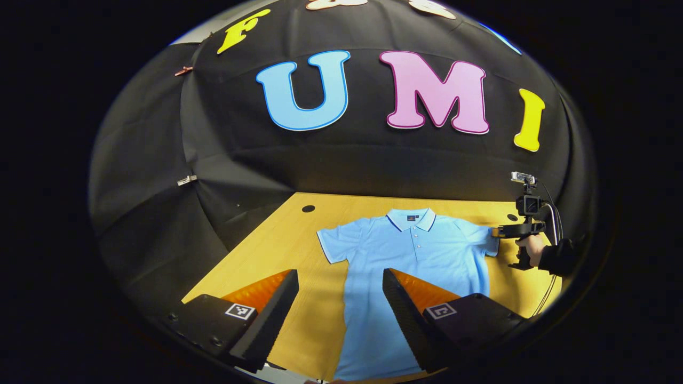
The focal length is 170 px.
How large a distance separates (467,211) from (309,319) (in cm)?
65.0

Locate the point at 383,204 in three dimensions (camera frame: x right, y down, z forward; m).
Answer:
(0.170, 0.033, 0.648)

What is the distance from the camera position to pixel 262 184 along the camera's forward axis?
0.729m

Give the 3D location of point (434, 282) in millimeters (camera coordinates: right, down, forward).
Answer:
(213, 222, 299)

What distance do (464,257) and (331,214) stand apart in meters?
0.469

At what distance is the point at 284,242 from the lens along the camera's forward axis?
19.23 inches

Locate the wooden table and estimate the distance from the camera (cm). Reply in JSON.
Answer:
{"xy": [299, 250], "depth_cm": 45.2}

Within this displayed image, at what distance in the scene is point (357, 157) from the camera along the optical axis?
57.0 cm

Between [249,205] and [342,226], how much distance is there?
0.501 metres

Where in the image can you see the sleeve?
(489, 239)

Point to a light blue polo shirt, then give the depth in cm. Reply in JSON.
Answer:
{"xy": [411, 256], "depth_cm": 38.1}

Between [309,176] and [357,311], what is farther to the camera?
[309,176]

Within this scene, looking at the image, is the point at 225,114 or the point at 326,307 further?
the point at 225,114

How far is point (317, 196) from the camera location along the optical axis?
0.755 metres

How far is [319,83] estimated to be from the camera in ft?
1.354

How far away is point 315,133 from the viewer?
53.0 centimetres

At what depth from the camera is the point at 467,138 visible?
1.344 ft

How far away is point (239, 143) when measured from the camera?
600 mm

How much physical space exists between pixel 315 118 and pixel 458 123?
1.492ft

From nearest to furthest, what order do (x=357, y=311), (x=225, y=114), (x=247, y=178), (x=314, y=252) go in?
1. (x=357, y=311)
2. (x=314, y=252)
3. (x=225, y=114)
4. (x=247, y=178)
